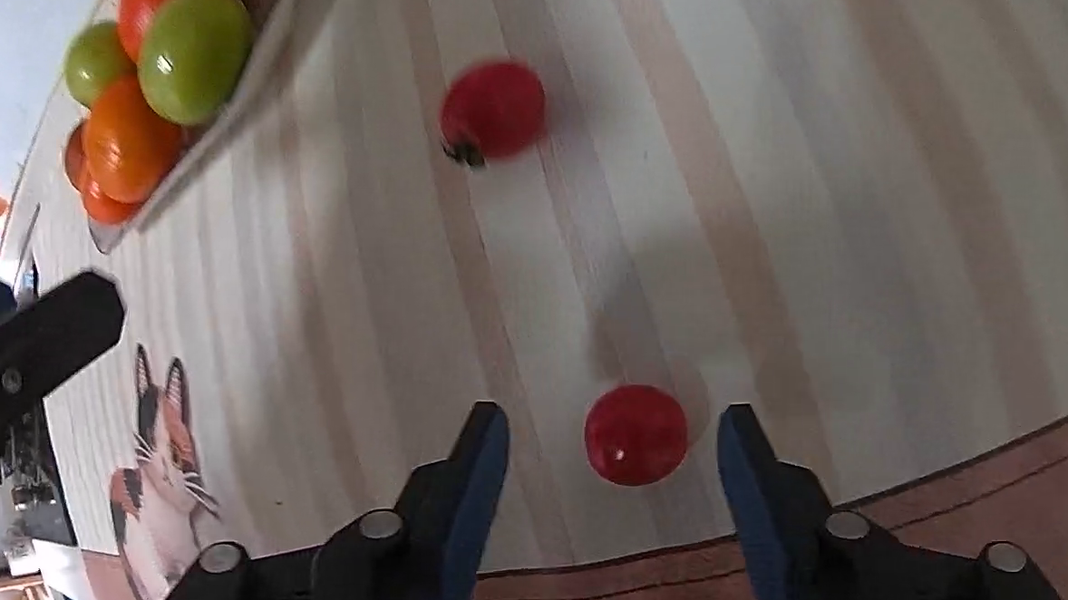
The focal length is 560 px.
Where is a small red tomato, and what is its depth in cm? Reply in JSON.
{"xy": [637, 437], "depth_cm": 13.9}
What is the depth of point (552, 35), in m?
0.173
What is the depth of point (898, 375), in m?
0.132
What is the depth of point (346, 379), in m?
0.196
